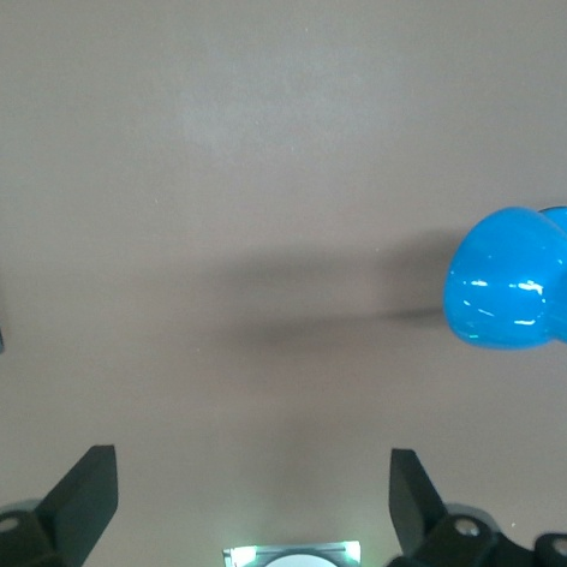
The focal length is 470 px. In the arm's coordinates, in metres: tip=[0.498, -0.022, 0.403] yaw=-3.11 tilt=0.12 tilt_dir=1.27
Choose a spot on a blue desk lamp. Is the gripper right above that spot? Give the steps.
Blue desk lamp: at (535, 276)
Spot straight below the gripper: (289, 262)
Gap right in the picture ~ 0.172 m
Gap up in the picture ~ 0.032 m (measured parallel to the ground, though from here the point appears below the landing spot)
Picture right, in the arm's axes = (cos(yaw), sin(yaw)) = (cos(-3.11), sin(-3.11)) = (-1.000, -0.032)
Picture up, in the arm's axes = (-sin(yaw), cos(yaw)) = (0.032, -1.000)
Move = gap right * picture right + gap up * picture up = 0.172 * (-1.000, -0.032) + 0.032 * (0.032, -1.000) = (-0.171, -0.038) m
Goal = tip + move = (0.498, -0.022) + (-0.171, -0.038) = (0.327, -0.060) m
Length of the move = sqrt((-0.171)**2 + (-0.038)**2) = 0.175 m
Lined up (within 0.02 m)? 0.175 >= 0.02, so no
